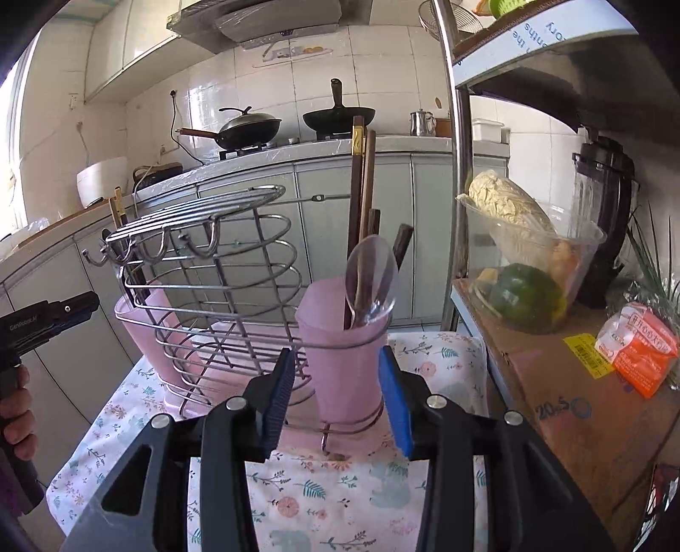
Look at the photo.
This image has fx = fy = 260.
Prompt: Tell me the distance from the camera to the spot at (535, 407). Use inches.
Response: About 7.7 inches.

Prompt: Camera distance of the spot at (335, 479)? Use inches.
Response: About 7.9 inches.

Prompt: Estimate depth: the spot at (319, 117). Use inches.
Response: About 34.9 inches.

Prompt: distance from camera to the spot at (150, 249)? Use inches.
Response: About 37.9 inches.

Prompt: distance camera the spot at (355, 216)
Use inches.
Response: About 6.7 inches.

Prompt: Find the depth of the spot at (425, 180). Use inches.
Response: About 31.5 inches.

Prompt: depth from camera for the spot at (149, 342)
Use inches.
Response: About 8.4 inches.

